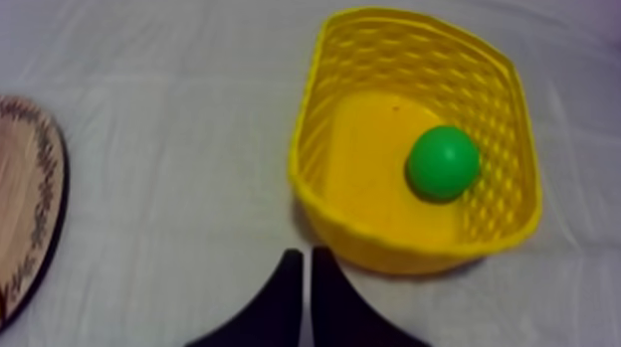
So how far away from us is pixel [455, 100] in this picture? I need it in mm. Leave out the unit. 366
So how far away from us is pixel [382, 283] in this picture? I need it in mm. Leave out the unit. 302
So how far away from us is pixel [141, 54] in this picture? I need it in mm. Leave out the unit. 398
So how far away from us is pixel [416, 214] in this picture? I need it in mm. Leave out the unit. 331
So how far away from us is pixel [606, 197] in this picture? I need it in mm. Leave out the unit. 365
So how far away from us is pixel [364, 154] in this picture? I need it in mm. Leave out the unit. 356
